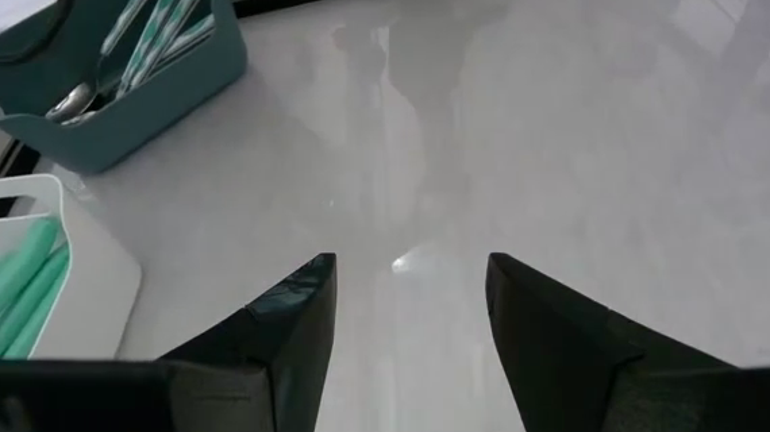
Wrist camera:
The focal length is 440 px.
Operator: How much should the claw move across and up or down to aim at the white bin at column 84, row 328?
Robot: 162 mm left, 85 mm down.
Operator: The white bin at column 84, row 328: still ahead of the fingertips after they advance 67 mm in the direction they face? (yes/no)
Robot: Yes.
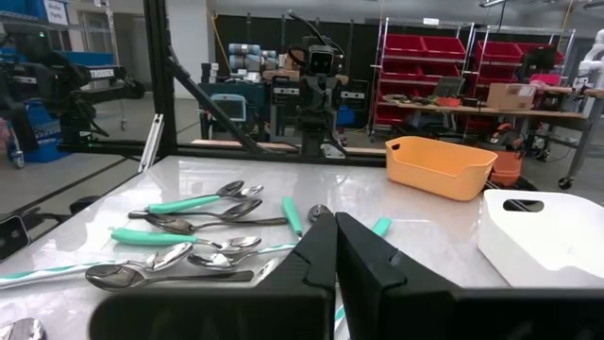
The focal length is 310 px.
Operator: How much should the claw move across and up or down to aim at the thin black spoon handle at column 238, row 277?
Robot: 84 mm left, 174 mm down.
Operator: The thin black spoon handle at column 238, row 277: still ahead of the fingertips after they advance 80 mm in the direction they face? (yes/no)
Robot: Yes.
